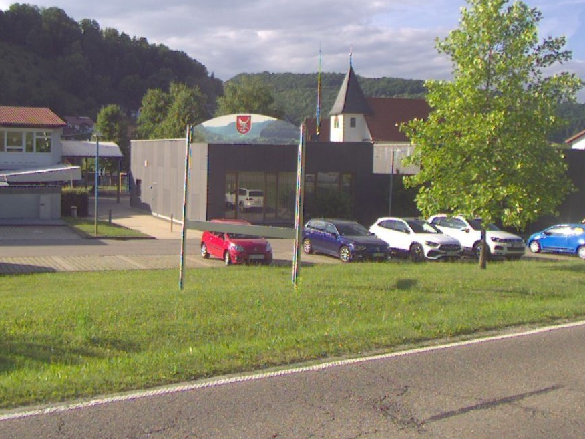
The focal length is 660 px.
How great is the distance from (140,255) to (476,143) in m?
11.7

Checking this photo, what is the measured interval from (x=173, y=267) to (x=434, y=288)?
906 centimetres

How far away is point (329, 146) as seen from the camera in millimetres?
40237

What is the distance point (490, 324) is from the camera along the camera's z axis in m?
8.13

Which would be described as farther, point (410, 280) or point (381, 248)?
point (381, 248)

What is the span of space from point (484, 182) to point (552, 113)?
12.0 ft

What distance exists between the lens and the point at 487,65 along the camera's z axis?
18.9 metres

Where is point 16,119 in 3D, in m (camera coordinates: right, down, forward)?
(-21.58, -7.48, 48.51)

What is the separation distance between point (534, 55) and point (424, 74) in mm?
2842

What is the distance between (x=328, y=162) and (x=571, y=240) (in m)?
13.4

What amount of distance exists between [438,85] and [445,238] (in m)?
8.58

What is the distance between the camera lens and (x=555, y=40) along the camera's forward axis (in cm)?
1864

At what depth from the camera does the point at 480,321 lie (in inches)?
322

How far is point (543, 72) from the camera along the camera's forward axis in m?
19.6

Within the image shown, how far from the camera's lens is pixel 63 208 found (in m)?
42.1

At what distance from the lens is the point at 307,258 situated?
2372cm

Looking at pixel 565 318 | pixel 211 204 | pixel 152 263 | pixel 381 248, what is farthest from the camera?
pixel 211 204

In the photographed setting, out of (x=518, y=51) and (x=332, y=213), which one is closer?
(x=518, y=51)

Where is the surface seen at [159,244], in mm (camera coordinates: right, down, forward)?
(-5589, 1037, 27087)

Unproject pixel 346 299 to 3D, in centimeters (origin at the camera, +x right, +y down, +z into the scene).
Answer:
(80, 121, 1087)

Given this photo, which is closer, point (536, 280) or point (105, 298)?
point (105, 298)

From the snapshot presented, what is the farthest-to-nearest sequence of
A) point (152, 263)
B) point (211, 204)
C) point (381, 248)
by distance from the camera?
point (211, 204) > point (381, 248) > point (152, 263)

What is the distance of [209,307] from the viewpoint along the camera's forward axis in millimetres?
9951
